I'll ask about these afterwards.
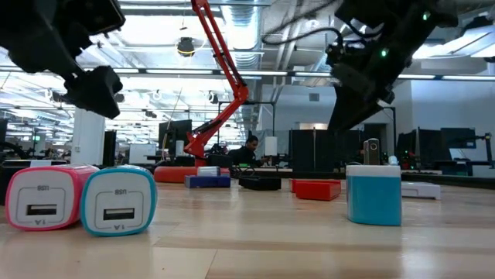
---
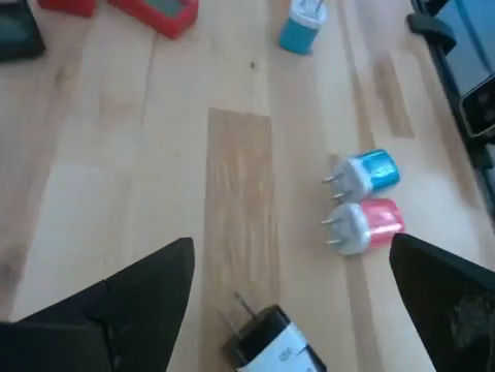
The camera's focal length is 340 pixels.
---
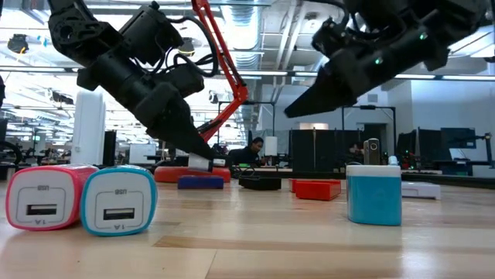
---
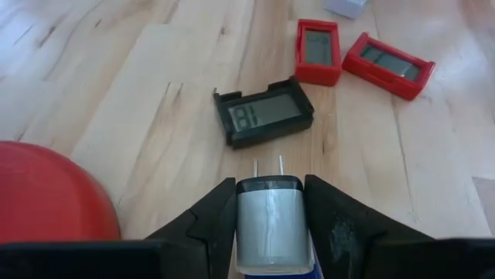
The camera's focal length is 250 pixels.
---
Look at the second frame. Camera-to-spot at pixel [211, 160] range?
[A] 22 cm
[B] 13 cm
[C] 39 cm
A
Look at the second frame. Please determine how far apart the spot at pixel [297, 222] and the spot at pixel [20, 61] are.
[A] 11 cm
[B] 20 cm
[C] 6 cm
B
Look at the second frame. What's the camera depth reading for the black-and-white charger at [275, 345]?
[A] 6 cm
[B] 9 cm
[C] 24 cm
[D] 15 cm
D
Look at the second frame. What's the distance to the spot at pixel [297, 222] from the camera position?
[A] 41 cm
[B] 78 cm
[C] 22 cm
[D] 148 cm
C
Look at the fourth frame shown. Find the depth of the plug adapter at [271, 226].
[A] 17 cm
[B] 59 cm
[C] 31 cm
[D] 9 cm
D
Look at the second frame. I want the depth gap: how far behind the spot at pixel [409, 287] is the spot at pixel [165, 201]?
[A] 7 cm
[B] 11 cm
B
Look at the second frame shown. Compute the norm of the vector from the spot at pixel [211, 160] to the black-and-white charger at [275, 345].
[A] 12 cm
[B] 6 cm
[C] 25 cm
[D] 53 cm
A
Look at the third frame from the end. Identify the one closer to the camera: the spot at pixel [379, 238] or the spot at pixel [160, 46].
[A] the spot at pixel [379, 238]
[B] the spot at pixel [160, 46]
A
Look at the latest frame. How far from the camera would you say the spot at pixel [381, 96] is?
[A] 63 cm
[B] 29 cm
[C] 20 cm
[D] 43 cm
C
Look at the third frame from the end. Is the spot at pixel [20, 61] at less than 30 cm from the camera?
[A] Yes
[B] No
A
